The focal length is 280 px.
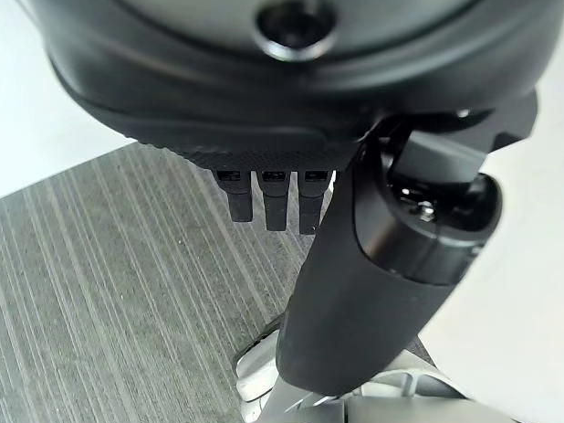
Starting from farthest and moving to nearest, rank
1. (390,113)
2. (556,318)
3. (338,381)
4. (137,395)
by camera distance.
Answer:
(137,395) → (556,318) → (338,381) → (390,113)

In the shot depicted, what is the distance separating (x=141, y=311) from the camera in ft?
1.849

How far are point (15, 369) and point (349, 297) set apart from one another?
2.432 feet

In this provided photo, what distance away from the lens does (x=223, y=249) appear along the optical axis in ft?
2.019

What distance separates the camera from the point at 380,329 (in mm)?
70

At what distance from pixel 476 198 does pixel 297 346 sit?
6.8 cm

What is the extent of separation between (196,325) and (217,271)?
11.2 centimetres

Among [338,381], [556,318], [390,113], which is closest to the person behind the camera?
[390,113]

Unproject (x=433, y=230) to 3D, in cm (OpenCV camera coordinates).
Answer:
(3.1, 0.4, 5.5)

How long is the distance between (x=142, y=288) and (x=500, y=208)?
637mm

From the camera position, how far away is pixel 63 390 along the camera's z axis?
51.9 cm

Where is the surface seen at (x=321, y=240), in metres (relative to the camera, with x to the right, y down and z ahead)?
(0.011, 0.008, 0.075)

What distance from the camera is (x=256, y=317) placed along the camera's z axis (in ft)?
1.884

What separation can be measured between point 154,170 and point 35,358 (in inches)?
16.92

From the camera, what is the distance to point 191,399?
1.708 ft

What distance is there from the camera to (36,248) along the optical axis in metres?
0.596

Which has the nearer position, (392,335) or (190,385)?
(392,335)

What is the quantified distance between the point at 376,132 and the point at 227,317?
1.889ft

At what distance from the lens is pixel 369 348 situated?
2.96 inches

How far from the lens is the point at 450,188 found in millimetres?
60

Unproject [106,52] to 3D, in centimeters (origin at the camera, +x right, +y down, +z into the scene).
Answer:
(-3.0, -2.7, 5.0)

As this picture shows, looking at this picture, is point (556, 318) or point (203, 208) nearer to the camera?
point (556, 318)

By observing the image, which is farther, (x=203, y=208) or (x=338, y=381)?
(x=203, y=208)
